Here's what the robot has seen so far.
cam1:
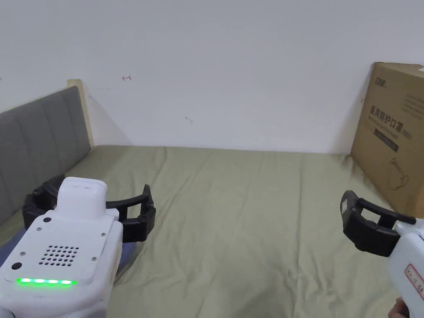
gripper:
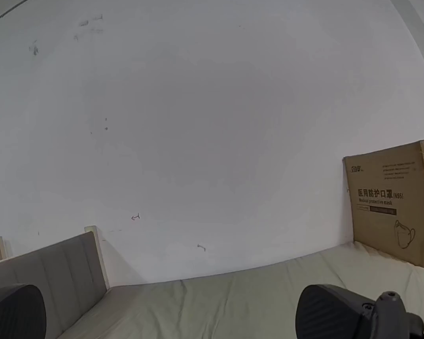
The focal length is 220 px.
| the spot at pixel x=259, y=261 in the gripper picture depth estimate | 1.2 metres |
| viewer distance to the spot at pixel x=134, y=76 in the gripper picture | 1.2 metres |
